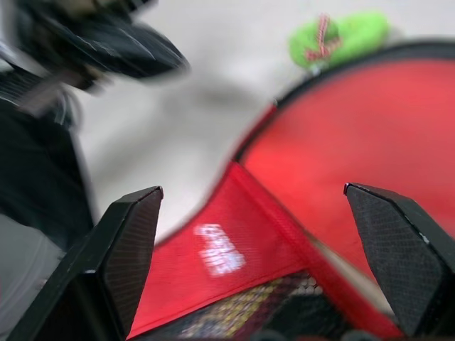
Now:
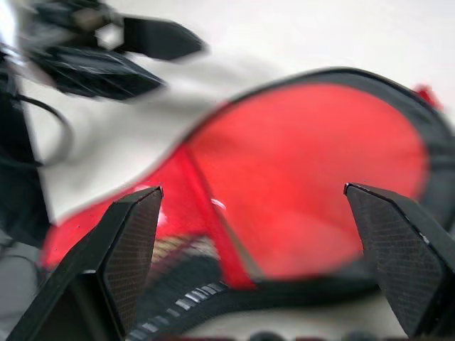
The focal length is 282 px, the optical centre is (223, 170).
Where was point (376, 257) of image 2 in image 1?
on the gripper
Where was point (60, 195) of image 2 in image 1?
hidden
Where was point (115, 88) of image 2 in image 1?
moved
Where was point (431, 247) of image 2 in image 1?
on the gripper
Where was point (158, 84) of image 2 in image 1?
moved
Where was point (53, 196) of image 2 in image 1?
hidden
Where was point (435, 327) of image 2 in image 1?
on the gripper
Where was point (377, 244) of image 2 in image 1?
on the gripper
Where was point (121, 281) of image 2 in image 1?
on the gripper
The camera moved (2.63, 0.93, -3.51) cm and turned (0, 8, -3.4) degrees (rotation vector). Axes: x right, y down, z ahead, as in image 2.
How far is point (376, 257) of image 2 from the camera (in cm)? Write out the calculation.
Same point in image 1: it moves with the camera, so can't triangulate
Depth: about 8.4 cm
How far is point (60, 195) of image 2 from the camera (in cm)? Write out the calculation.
Same point in image 1: hidden, so can't triangulate
Depth: about 25.6 cm
